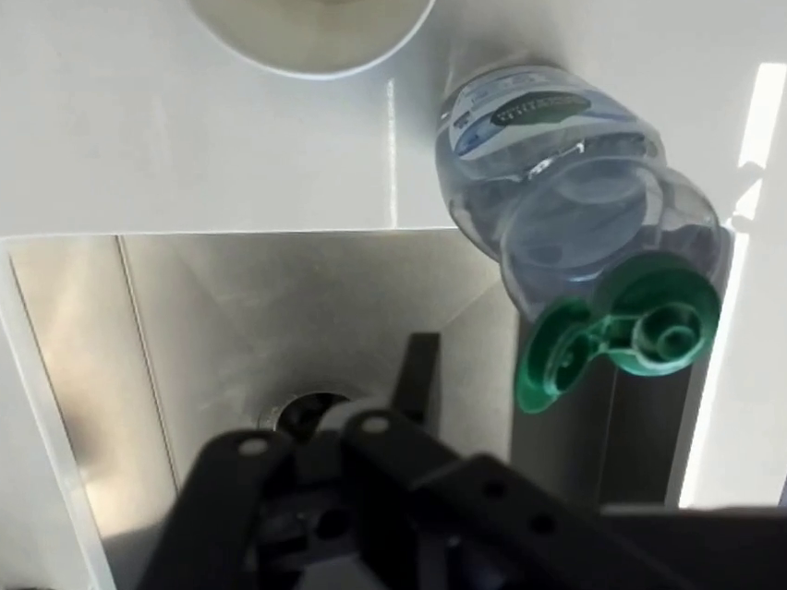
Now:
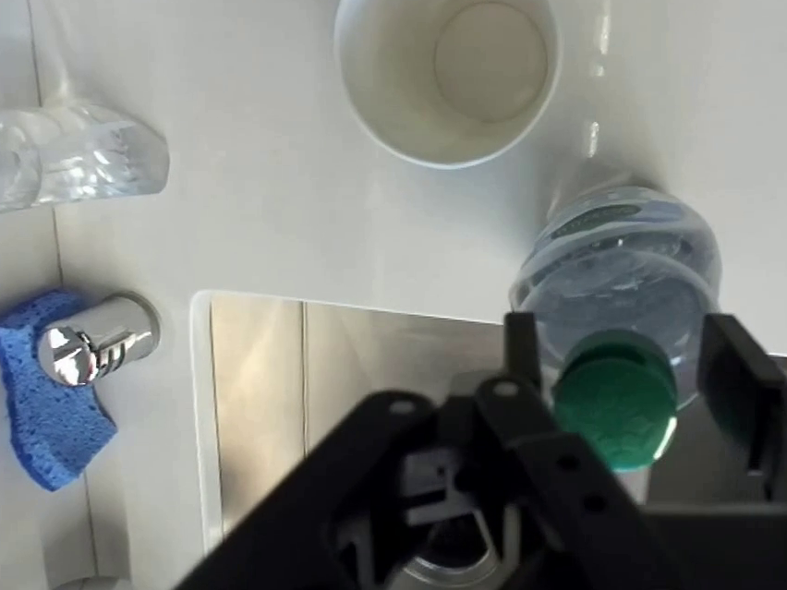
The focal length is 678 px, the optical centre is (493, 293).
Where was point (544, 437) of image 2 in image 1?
on the gripper
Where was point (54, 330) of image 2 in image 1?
out of view
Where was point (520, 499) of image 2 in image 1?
on the gripper
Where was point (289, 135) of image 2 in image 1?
[78, 32]
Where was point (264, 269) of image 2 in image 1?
[78, 203]
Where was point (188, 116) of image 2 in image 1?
out of view
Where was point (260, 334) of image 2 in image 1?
[72, 268]
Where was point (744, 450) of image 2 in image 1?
on the gripper
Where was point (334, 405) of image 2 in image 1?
[178, 331]
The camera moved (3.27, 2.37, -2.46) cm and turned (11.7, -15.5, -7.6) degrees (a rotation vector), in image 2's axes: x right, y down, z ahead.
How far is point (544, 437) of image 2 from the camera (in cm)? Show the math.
Same point in image 1: it moves with the camera, so can't triangulate
Depth by eye: about 10.4 cm
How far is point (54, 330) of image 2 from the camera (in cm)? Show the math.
Same point in image 1: out of view, so can't triangulate
Depth by eye: about 38.6 cm
